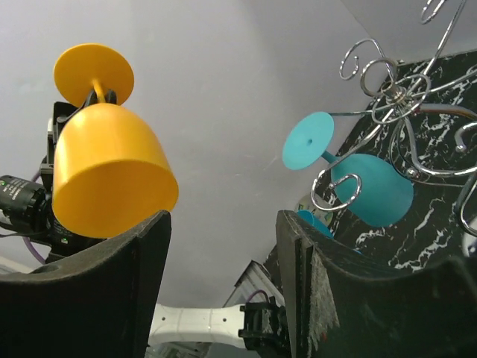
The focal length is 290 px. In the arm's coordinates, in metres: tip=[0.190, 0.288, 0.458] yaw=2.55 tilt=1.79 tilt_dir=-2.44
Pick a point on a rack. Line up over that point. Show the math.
Rack: at (399, 98)
Where the gripper would land: below the picture
Gap right in the picture: about 0.118 m
Gap up in the picture: about 0.141 m
Picture right, in the arm's axes = (cos(yaw), sin(yaw)) = (cos(2.55), sin(2.55)) = (-0.830, 0.558)
Picture up, in the arm's axes = (-sin(yaw), cos(yaw)) = (-0.558, -0.830)
Move = gap right * picture right + gap up * picture up = 0.118 * (-0.830, 0.558) + 0.141 * (-0.558, -0.830) = (-0.177, -0.051) m
New position = tip + move = (0.190, 0.288) + (-0.177, -0.051) = (0.013, 0.237) m
Length of the move = sqrt((-0.177)^2 + (-0.051)^2) = 0.184 m
Lined up before moving (within 0.02 m)? 0.184 >= 0.02, so no
